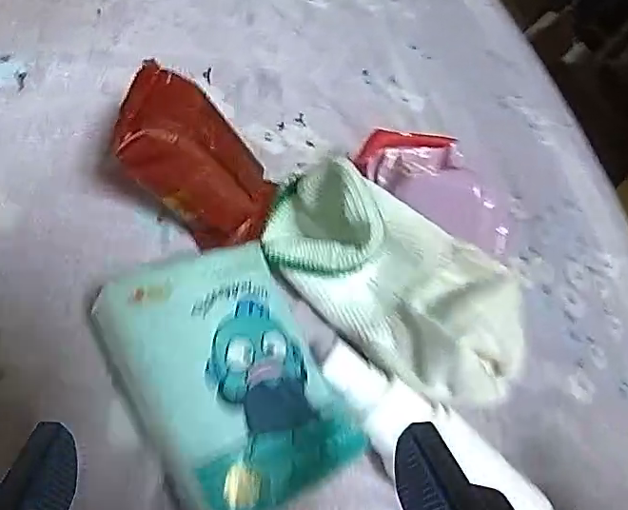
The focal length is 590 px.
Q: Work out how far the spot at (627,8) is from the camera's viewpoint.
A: Its depth is about 271.0 centimetres.
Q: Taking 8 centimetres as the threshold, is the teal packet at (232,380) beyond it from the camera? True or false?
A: true
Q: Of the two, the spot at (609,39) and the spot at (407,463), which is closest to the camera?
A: The spot at (407,463) is nearer.
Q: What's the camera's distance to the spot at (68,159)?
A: Around 19.2 centimetres.
